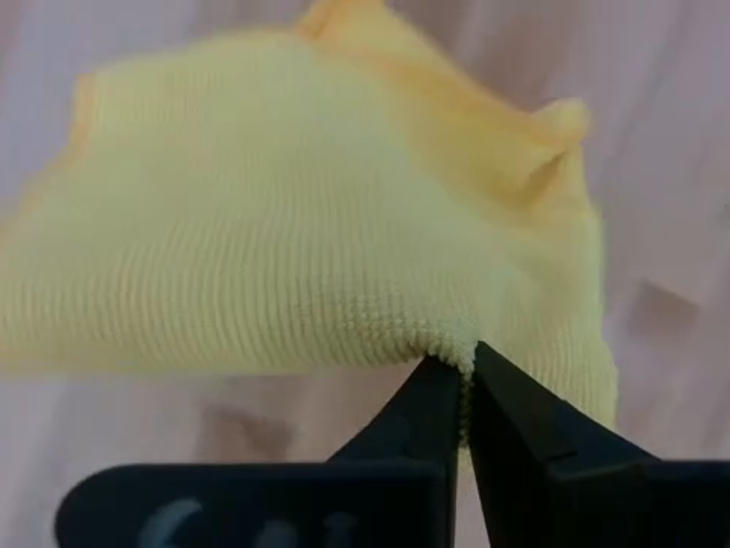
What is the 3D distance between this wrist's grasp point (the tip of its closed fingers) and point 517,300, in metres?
0.043

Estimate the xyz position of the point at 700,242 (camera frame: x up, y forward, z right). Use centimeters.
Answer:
(1.6, 22.8, 16.6)

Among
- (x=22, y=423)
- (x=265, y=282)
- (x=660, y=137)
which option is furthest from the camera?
(x=660, y=137)

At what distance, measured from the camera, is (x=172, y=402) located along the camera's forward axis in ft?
0.631

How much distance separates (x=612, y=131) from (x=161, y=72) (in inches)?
6.96

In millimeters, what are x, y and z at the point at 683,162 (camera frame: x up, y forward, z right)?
(53, 218, 150)

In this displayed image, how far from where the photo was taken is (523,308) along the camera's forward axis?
142mm

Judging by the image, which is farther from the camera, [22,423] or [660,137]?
[660,137]

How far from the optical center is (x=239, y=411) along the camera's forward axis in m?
0.198

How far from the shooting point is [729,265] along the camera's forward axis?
0.769ft

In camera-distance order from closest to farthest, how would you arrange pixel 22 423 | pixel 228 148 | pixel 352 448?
pixel 352 448 → pixel 228 148 → pixel 22 423

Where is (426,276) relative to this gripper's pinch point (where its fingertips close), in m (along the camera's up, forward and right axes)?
(0.020, 0.009, -0.006)

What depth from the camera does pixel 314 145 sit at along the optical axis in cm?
13.6

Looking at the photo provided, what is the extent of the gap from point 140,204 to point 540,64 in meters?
0.158

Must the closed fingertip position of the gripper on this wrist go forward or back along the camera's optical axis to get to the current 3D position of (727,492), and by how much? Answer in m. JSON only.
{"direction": "back", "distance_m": 0.076}

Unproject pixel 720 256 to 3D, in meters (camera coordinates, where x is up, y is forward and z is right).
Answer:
(0.009, 0.232, 0.180)

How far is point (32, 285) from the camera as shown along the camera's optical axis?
0.129 meters

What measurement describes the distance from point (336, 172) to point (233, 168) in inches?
1.06

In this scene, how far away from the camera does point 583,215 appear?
16.4cm

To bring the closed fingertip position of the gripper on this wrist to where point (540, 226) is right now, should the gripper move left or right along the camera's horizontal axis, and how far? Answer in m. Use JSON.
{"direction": "right", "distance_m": 0.038}

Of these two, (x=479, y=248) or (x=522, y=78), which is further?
(x=522, y=78)

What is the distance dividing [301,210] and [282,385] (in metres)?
0.098

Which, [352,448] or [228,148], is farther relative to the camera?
[228,148]

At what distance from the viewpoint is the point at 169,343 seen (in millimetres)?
124

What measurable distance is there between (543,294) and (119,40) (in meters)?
0.158

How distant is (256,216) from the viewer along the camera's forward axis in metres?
0.125

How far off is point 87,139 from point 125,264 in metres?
0.045
